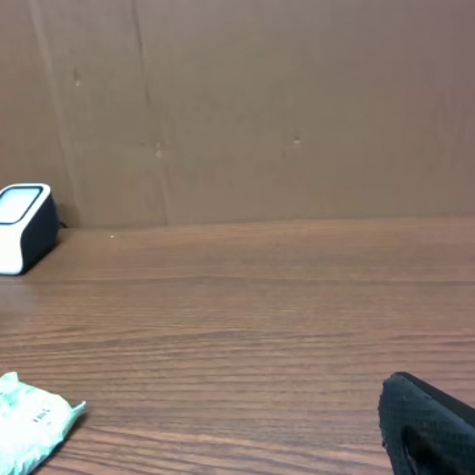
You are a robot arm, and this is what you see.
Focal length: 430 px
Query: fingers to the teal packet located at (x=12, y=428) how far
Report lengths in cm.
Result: 26.6 centimetres
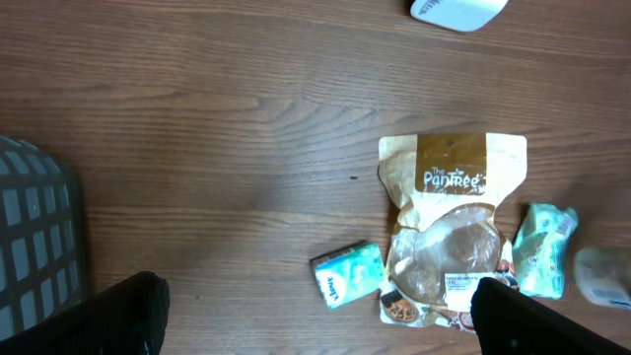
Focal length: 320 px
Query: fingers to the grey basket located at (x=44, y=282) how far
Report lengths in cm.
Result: 24.7 centimetres
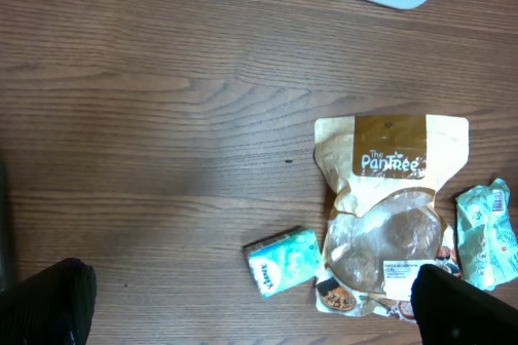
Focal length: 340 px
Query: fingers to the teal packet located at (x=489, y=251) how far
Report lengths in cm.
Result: 41.5 centimetres
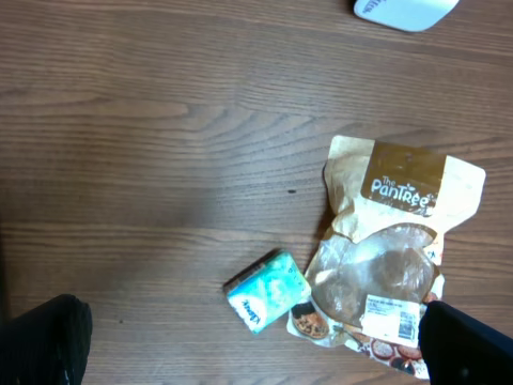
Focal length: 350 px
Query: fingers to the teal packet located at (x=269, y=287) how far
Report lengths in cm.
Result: 25.4 centimetres
